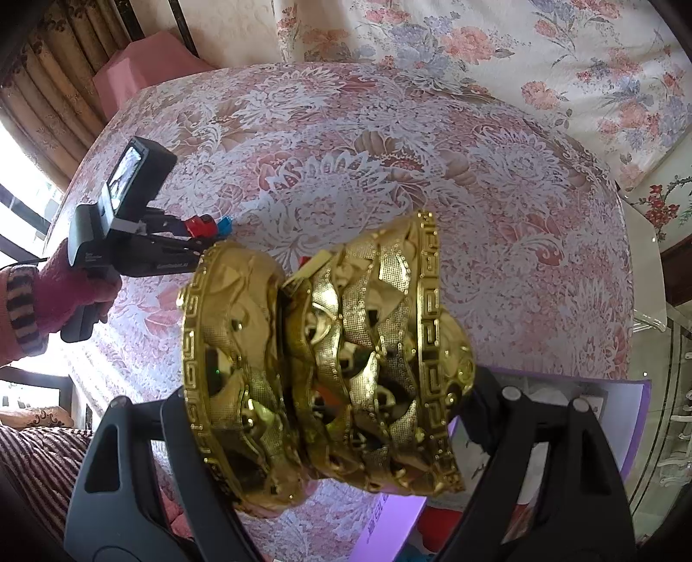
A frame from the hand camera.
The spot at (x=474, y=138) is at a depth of thirty-three centimetres.
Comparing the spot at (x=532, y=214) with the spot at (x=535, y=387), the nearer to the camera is the spot at (x=535, y=387).
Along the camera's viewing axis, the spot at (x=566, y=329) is twenty-four centimetres out.
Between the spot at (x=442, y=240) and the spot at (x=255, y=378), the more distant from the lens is the spot at (x=442, y=240).
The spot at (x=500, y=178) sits thirty-one centimetres from the camera.
